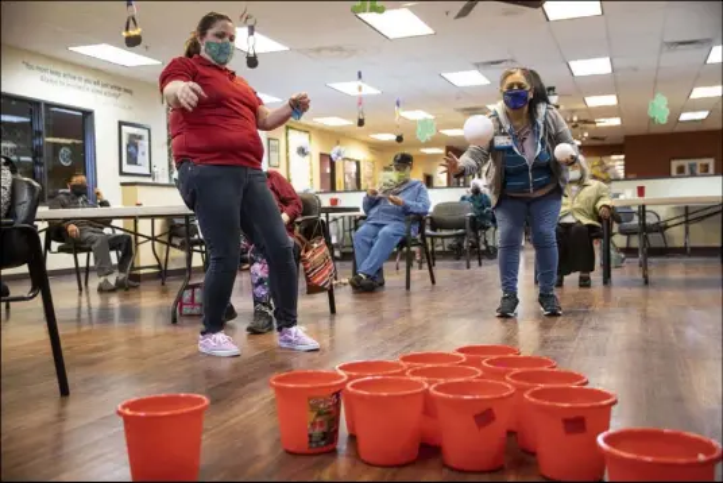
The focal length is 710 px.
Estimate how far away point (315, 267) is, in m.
3.232
